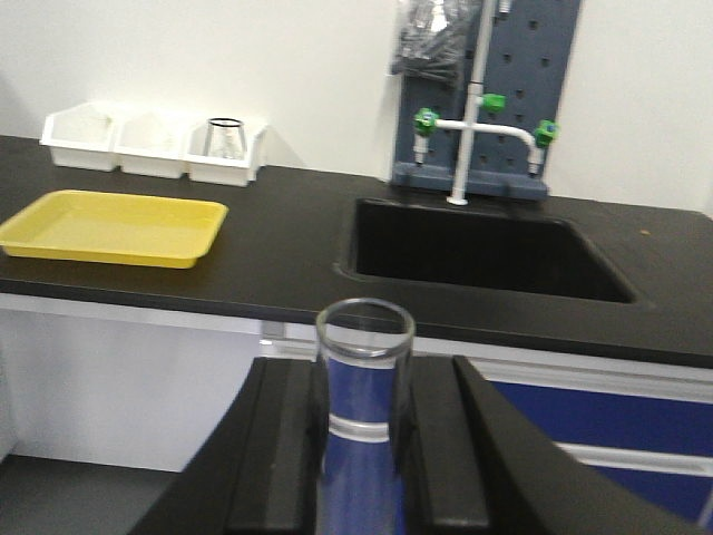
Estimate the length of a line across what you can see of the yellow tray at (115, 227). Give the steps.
True size ≈ 33.0 cm
Endpoints: (8, 220), (214, 235)
Size in the image = √((214 − 8)² + (235 − 220)²) = 207 px
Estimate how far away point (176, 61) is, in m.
1.371
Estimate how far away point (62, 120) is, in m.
1.288
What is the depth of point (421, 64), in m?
1.268
